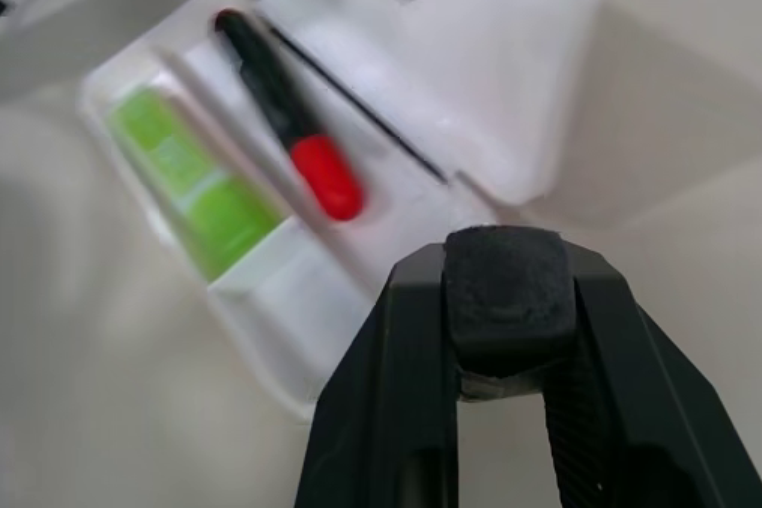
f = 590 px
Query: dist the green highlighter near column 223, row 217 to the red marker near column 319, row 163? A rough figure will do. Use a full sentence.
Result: The green highlighter near column 223, row 217 and the red marker near column 319, row 163 sit about 4 cm from each other.
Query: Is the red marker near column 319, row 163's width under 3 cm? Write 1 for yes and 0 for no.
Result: 1
